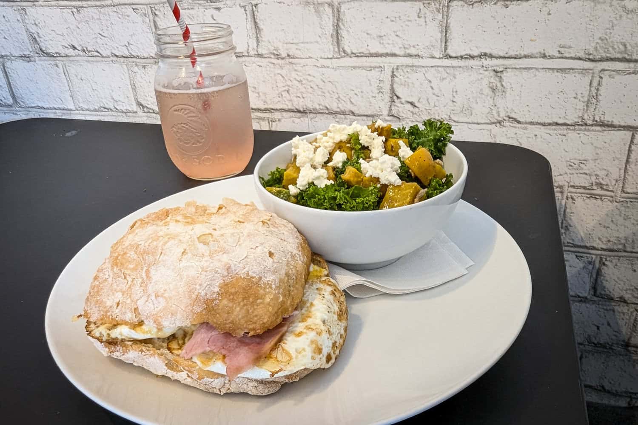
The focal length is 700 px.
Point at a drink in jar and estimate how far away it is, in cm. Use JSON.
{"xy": [203, 100], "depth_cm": 59.3}
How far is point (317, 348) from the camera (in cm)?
37.9
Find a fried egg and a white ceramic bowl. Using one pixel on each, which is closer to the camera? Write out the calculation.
Fried egg: at (287, 354), depth ≈ 37.7 cm
White ceramic bowl: at (365, 227), depth ≈ 43.4 cm
Depths: 37.7 < 43.4
Closer: fried egg
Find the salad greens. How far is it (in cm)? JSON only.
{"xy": [368, 184], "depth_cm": 47.1}
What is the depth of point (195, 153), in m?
0.621
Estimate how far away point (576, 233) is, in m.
0.739
